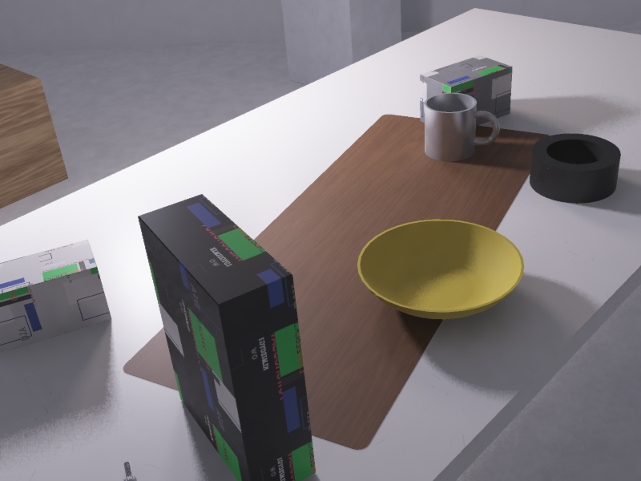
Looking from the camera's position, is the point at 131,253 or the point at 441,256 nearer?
the point at 441,256

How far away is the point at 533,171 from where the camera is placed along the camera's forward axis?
3.492ft

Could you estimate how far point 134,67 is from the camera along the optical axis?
12.487 ft

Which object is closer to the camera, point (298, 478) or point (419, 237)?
point (298, 478)

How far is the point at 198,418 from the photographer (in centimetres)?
73.2

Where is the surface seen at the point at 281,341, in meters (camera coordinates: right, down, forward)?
(-0.030, 0.076, 0.593)

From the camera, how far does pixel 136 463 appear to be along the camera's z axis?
2.326ft

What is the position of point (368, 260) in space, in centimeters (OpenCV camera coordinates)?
(5.6, 2.4, 90.3)

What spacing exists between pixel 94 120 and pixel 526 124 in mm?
2416

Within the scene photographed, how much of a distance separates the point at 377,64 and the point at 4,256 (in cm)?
81.9

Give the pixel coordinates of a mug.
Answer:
(454, 127)

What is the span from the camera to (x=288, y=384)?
0.62m

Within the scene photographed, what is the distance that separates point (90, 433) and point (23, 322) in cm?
17.8

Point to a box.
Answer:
[470,82]

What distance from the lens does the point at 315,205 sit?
3.550ft

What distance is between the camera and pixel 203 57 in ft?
12.65

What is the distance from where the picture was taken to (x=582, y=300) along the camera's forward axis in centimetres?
86.0

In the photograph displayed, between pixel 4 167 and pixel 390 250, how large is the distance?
206.9cm
